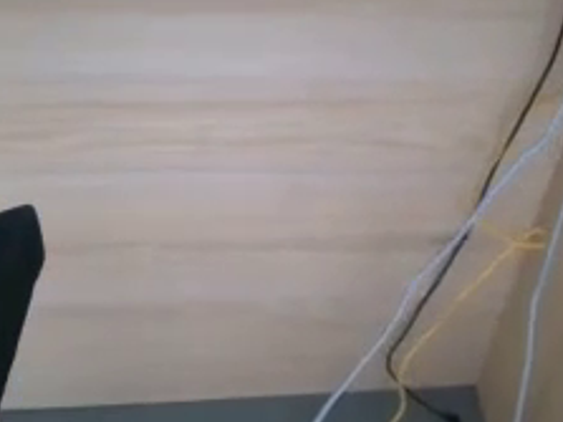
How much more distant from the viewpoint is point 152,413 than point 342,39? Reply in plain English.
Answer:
Looks like 0.319 m.
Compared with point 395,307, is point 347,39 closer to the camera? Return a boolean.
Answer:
True
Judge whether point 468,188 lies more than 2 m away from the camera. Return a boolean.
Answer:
False
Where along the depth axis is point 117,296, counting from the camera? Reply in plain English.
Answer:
1.002 m, roughly.
